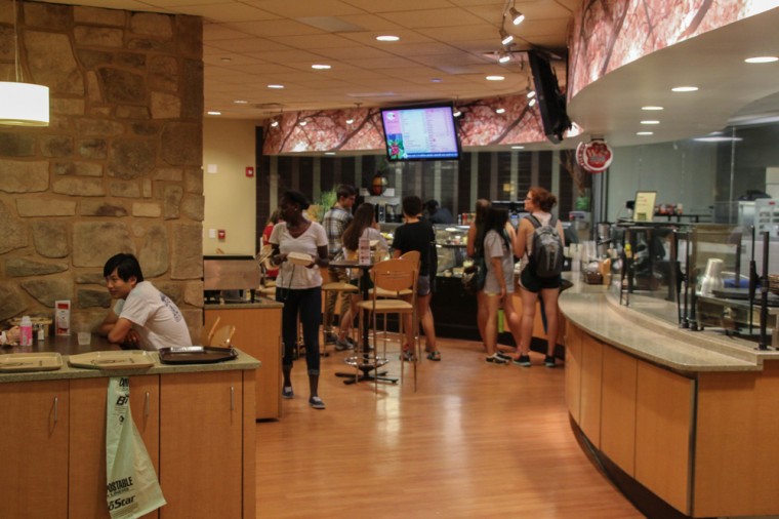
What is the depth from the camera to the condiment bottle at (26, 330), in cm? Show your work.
Opposite edges: (26, 315), (26, 346)
Physical size across the line of sight ≈ 17.3 cm
Size in pixels = 346 - 315 = 31 px
Focal length ≈ 910 px
Distance from the camera = focal length * physical size / size in pixels = 910 * 17.3 / 31 = 507.8 cm
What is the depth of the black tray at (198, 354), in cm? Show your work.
Opposite edges: (158, 356), (237, 353)
Physical size across the line of sight ≈ 34.8 cm
Size in pixels = sqrt((237 - 158)^2 + (356 - 353)^2) = 79 px
Distance from the camera = focal length * physical size / size in pixels = 910 * 34.8 / 79 = 400.9 cm
